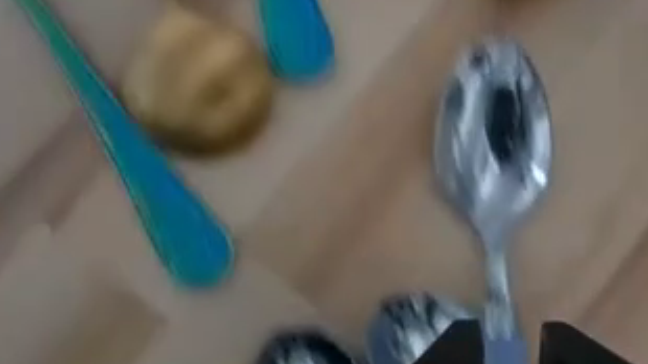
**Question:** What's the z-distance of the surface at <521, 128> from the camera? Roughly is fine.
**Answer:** Roughly 18 cm

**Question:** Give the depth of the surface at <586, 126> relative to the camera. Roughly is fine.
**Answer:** Roughly 19 cm

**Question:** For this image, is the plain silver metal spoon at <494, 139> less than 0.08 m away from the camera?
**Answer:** Nope

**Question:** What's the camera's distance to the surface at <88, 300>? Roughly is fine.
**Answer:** Roughly 20 cm

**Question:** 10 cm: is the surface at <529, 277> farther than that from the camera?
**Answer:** Yep

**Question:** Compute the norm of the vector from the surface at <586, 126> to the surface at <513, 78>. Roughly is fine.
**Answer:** Roughly 3 cm

